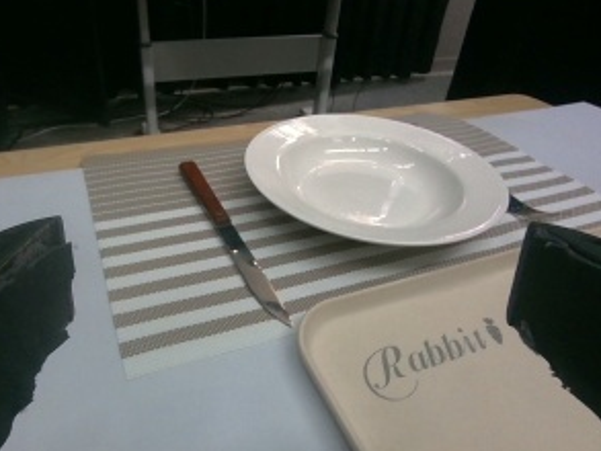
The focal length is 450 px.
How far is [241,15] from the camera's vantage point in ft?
6.63

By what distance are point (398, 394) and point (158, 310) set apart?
0.486 feet

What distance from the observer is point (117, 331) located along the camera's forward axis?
0.838 feet

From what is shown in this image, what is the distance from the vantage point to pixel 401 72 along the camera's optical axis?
2718 mm

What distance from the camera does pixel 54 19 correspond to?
143.6 cm

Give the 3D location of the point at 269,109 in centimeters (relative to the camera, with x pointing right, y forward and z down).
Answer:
(-15.3, 215.3, -56.3)

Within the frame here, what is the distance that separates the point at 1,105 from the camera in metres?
1.66

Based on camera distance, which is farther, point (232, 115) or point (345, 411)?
point (232, 115)

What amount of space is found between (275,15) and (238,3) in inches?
7.52

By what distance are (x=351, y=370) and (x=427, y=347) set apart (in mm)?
52

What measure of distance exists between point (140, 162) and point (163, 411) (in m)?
0.27

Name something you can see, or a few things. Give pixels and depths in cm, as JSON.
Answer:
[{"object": "knife", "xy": [232, 242], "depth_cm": 32.8}]

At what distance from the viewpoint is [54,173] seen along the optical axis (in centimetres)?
38.7

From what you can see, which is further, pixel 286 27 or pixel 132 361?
pixel 286 27

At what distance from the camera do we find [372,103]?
7.799 feet

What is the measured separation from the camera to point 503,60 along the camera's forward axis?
1.45 metres

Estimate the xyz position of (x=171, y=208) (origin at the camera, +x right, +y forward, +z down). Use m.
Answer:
(-0.108, 0.362, -0.015)

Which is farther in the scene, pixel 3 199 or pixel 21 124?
pixel 21 124
